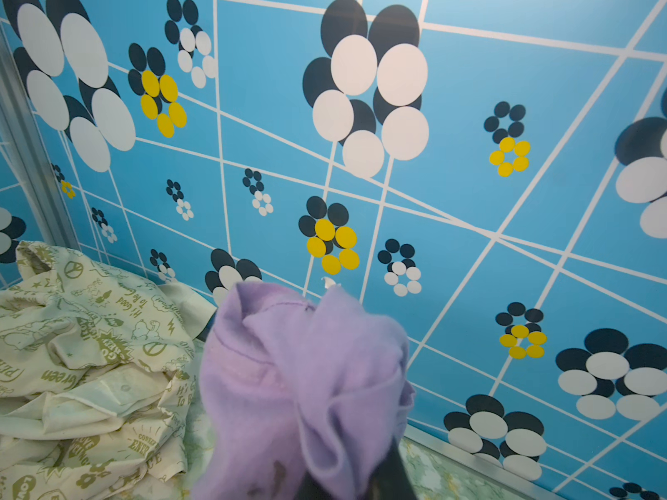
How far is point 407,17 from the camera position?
0.27 metres

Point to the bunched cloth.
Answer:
(293,380)

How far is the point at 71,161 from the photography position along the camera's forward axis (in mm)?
564

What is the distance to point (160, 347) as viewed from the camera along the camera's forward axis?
17.40 inches

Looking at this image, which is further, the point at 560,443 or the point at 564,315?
the point at 560,443

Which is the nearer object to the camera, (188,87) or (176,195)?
(188,87)

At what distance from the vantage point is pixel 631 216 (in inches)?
10.41

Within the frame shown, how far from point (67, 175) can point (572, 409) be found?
0.96 metres

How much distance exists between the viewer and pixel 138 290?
526 millimetres

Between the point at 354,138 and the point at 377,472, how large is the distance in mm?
331

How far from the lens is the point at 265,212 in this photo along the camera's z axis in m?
0.45

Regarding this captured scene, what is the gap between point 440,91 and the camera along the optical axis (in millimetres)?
288

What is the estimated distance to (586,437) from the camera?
0.39 metres

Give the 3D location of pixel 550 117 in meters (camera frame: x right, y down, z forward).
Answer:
(0.212, -0.122, 0.260)

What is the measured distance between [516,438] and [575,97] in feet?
1.50

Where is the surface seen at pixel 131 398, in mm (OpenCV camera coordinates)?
(-283, 195, 415)

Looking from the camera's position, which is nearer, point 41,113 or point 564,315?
point 564,315

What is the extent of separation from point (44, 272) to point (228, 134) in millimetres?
394
